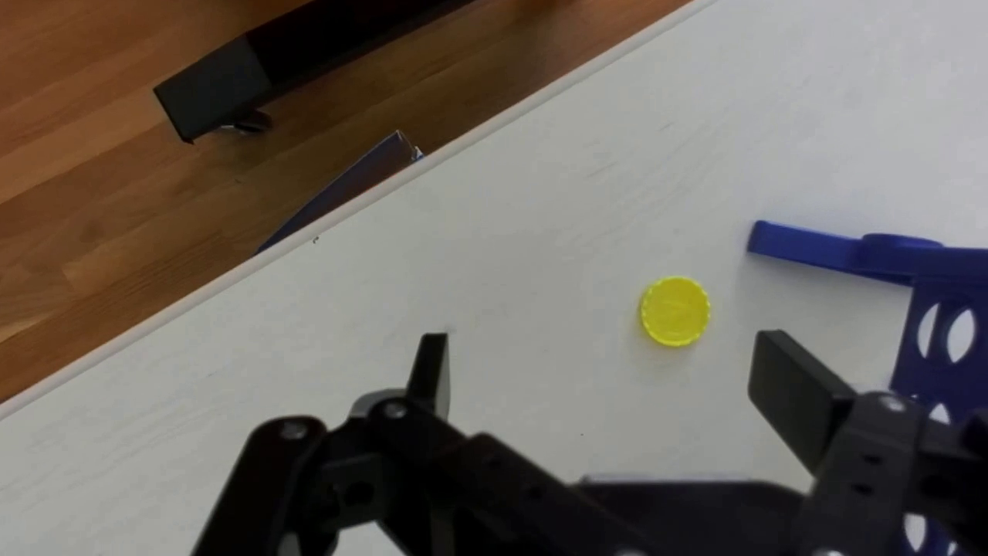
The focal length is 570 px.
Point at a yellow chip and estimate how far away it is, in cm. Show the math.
Position in the image: (674, 300)
Endpoints: (675, 276), (675, 346)
Size in pixels = 346 - 276 = 70 px
Actual size: about 3.1 cm
Distance from the camera = focal length * actual size / size in pixels = 570 * 3.1 / 70 = 25.2 cm
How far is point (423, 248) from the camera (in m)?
0.250
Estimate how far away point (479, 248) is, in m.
0.252
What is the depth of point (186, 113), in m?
0.726
